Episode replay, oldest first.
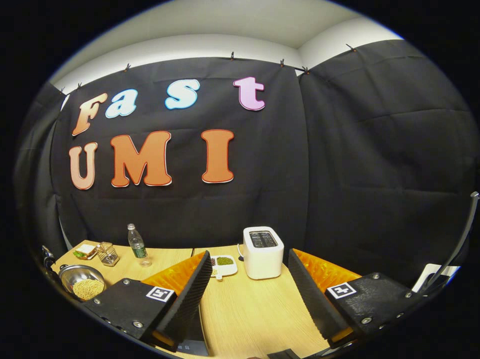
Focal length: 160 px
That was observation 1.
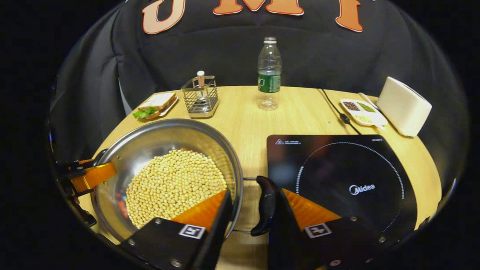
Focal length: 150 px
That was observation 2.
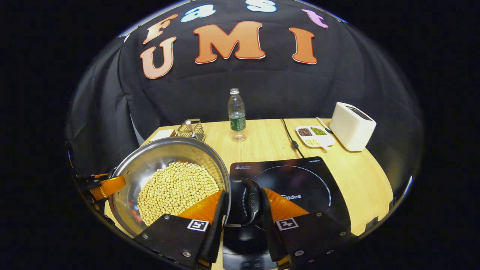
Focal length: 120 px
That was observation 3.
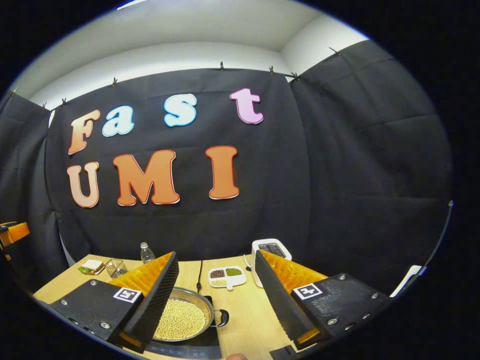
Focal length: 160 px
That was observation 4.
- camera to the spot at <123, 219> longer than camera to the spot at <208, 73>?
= no
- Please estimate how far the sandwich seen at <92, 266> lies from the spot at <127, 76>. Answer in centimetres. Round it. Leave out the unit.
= 150
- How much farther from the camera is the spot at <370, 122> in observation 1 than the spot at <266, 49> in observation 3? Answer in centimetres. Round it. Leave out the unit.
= 13
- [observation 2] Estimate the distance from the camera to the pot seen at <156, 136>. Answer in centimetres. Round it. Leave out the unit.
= 26
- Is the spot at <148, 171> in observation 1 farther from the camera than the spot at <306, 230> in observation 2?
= yes
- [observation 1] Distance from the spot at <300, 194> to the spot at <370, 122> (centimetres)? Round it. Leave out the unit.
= 68
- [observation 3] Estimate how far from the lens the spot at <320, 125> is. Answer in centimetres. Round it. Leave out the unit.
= 55
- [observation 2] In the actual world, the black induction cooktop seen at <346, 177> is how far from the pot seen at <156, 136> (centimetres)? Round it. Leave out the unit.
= 35
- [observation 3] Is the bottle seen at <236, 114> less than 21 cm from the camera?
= no
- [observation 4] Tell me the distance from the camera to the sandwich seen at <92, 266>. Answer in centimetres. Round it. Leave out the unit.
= 44
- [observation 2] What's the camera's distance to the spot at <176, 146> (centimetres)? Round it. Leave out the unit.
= 27
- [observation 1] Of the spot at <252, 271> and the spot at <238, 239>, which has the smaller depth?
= spot at <252, 271>
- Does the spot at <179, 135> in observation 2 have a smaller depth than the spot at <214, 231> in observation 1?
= yes
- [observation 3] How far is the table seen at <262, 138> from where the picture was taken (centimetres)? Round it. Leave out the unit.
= 52
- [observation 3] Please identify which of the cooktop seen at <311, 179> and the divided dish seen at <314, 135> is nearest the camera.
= cooktop
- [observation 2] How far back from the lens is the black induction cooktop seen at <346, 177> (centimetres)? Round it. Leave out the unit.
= 16
